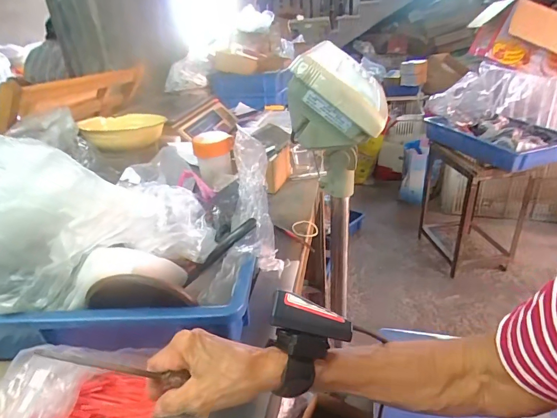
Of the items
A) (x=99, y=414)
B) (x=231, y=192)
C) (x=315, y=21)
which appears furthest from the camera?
(x=315, y=21)

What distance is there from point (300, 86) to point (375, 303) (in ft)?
3.445

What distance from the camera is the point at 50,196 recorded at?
0.342m

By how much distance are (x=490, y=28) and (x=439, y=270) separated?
3.357 ft

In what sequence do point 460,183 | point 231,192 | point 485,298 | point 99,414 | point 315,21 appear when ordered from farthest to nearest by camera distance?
point 315,21
point 460,183
point 485,298
point 231,192
point 99,414

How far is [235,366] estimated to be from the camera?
299mm

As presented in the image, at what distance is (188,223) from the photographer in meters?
0.519

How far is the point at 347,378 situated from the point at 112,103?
1092 mm

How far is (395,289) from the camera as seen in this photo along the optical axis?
144.6 cm

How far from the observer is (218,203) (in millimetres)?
569

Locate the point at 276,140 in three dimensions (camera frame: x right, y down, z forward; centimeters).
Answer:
(-0.5, -15.0, 81.7)

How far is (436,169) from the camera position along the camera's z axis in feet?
6.185

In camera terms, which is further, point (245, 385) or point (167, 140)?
point (167, 140)

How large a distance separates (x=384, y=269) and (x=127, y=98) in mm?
1140

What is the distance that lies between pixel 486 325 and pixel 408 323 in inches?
9.71

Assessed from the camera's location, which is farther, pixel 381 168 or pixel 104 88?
pixel 381 168

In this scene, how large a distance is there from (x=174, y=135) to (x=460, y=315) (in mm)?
1095

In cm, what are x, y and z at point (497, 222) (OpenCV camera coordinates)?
(100.7, 6.2, 172.7)

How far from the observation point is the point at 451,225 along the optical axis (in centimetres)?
170.8

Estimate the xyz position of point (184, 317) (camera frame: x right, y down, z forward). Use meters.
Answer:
(-0.090, 0.105, 0.361)

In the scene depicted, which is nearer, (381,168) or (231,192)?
(231,192)

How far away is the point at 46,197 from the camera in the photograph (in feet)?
1.114

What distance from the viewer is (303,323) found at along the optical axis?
30.6 centimetres
